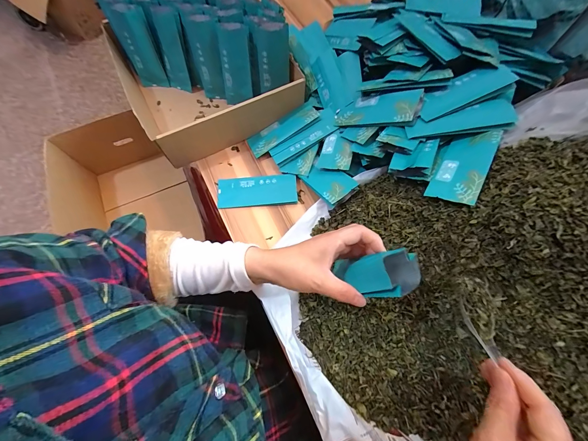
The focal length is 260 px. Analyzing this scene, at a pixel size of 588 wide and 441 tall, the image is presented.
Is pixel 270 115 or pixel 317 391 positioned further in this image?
pixel 270 115

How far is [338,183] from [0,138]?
1775mm

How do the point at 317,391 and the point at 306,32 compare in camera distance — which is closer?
the point at 317,391

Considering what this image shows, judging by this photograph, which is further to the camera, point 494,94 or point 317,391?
point 494,94

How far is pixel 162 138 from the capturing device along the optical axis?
405 millimetres

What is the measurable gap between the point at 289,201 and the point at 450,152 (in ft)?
0.81

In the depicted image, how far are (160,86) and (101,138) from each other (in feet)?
0.85

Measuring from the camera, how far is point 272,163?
48.2cm

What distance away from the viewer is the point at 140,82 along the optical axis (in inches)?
21.43

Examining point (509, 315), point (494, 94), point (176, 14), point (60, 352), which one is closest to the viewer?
point (60, 352)

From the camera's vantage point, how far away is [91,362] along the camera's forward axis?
171 millimetres

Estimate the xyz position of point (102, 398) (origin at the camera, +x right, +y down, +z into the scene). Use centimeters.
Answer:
(-11.3, 10.5, 15.5)

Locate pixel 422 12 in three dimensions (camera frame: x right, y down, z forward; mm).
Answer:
(237, -384, 487)

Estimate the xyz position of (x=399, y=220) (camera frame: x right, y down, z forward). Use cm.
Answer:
(14.1, 0.0, 35.3)

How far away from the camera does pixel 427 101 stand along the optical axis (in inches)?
15.43

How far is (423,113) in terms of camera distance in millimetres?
382

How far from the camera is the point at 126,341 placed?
19.2 cm

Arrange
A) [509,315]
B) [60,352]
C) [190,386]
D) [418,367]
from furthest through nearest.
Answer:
[418,367] > [509,315] > [190,386] > [60,352]

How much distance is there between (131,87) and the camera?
49.9 centimetres

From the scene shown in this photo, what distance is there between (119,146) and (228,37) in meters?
0.47

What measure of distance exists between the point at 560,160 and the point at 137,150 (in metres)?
0.87

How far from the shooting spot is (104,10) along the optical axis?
43.8 centimetres

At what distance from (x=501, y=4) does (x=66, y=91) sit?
1869 mm
